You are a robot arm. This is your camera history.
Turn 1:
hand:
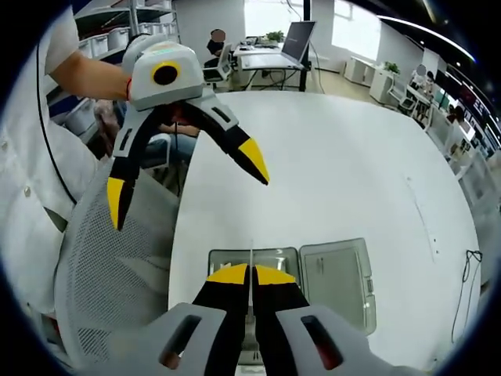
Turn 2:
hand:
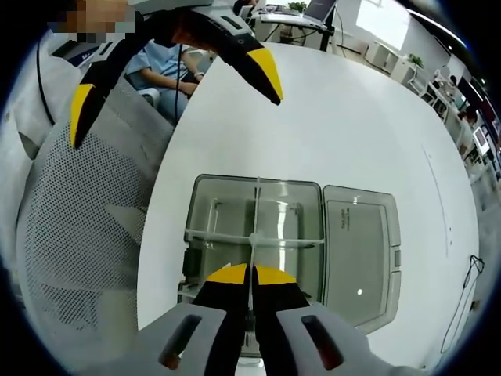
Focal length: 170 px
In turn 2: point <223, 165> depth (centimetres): 20.4
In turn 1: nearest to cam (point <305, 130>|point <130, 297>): point <130, 297>
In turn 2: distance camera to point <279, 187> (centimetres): 15.1
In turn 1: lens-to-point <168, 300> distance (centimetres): 21.3
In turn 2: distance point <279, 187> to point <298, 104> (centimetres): 19.3
